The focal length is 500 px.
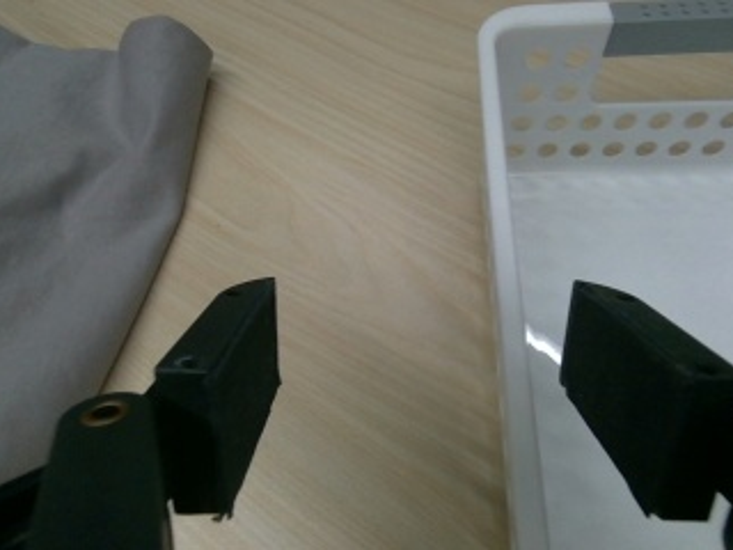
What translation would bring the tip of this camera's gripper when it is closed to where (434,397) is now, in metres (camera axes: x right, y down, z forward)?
(0.015, 0.038, 0.075)

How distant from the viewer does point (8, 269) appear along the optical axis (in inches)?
7.90

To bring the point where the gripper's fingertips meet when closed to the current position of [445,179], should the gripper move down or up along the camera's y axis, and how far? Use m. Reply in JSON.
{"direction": "up", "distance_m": 0.053}

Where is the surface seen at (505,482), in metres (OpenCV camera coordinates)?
(0.048, 0.072, 0.171)

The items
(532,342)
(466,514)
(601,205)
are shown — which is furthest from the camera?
(601,205)

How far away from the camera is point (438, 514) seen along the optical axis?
6.64 inches

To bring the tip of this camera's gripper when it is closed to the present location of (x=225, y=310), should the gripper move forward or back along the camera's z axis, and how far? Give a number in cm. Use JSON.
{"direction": "back", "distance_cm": 3.1}

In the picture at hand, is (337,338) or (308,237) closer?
(337,338)

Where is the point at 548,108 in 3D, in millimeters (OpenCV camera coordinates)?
(74, -67, 200)

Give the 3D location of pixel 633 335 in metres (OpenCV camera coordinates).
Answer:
(0.043, 0.010, 0.080)

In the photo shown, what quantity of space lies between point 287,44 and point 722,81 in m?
0.232

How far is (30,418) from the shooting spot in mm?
174

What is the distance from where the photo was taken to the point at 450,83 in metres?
0.263

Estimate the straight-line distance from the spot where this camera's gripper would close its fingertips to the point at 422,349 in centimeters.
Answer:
8.7

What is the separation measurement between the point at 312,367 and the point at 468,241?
0.086m

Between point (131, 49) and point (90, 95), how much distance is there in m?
0.032

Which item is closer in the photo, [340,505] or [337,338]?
[340,505]

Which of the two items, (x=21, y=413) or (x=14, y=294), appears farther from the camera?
(x=14, y=294)

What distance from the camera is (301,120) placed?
25.8 centimetres

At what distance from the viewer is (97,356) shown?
19.2 cm

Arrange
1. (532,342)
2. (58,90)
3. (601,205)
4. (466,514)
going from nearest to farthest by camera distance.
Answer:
(466,514)
(532,342)
(601,205)
(58,90)

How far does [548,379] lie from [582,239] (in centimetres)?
6.5

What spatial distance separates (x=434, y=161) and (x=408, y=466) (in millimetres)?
139

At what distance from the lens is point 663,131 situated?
0.696ft

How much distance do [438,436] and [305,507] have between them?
0.053 meters

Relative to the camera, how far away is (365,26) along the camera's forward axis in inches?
11.37

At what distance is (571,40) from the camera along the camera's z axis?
174mm
